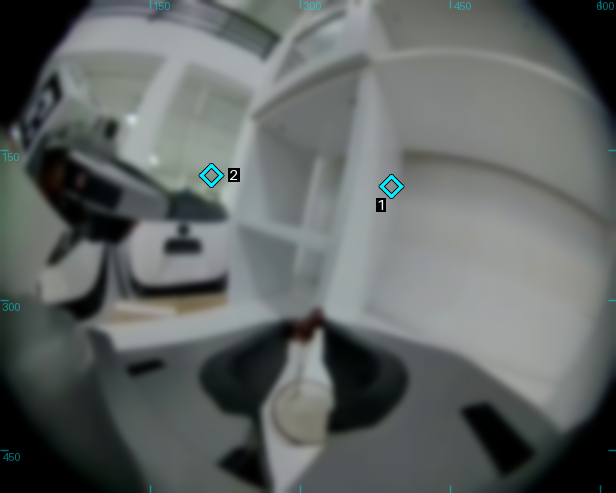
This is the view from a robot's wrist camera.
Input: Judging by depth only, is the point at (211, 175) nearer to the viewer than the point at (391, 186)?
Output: No
